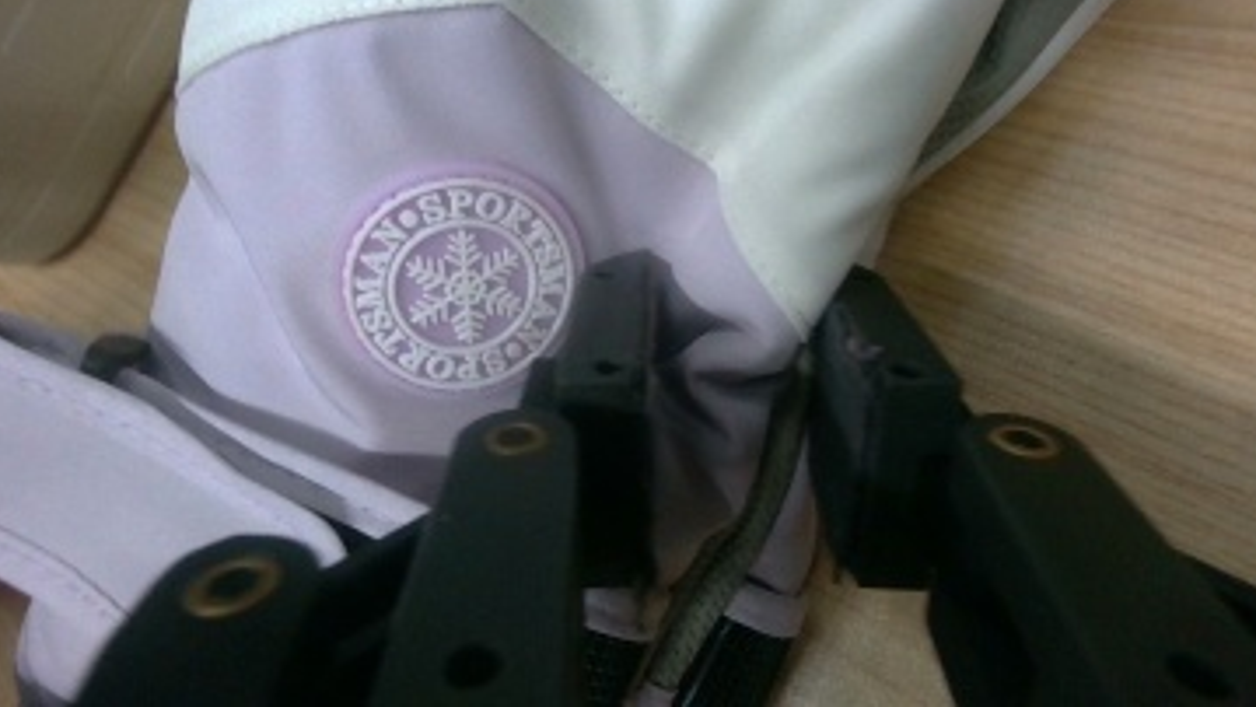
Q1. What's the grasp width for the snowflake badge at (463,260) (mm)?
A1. Measured across, the snowflake badge at (463,260) comes to 28 mm.

